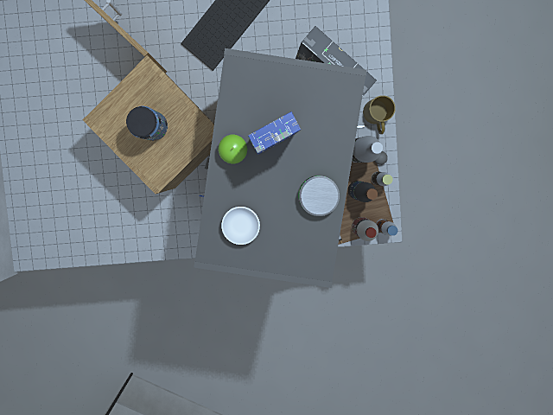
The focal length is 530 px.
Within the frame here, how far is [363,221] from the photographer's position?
5.328ft

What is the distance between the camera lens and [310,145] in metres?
1.146

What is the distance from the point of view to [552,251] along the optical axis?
101.37 inches

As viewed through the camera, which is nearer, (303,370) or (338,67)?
(338,67)

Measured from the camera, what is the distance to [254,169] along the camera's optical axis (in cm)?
114.6

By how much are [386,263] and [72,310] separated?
1.519 m

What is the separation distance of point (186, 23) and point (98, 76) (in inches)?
12.71

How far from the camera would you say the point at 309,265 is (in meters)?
1.167

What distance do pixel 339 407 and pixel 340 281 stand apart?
24.48 inches

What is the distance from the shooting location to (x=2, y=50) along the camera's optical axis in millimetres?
1655

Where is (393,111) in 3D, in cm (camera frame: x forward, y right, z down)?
(161.6, 35.1, -28.7)

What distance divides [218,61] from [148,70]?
1.092 ft

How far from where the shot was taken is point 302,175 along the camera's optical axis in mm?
1151

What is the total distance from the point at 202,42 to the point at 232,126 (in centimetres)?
64.0

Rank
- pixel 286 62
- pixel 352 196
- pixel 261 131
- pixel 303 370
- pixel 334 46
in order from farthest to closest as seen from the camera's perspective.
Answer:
1. pixel 303 370
2. pixel 352 196
3. pixel 334 46
4. pixel 286 62
5. pixel 261 131

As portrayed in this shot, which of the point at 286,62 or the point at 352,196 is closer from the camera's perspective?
the point at 286,62

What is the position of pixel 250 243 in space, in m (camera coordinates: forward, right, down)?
(1.159, -0.057, 0.078)

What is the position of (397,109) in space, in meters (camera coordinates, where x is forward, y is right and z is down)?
(2.495, 0.562, -0.455)

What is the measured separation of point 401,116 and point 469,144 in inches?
13.64

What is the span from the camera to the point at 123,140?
140.1cm

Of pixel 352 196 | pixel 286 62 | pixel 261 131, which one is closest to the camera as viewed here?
pixel 261 131

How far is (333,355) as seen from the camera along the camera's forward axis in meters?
2.581
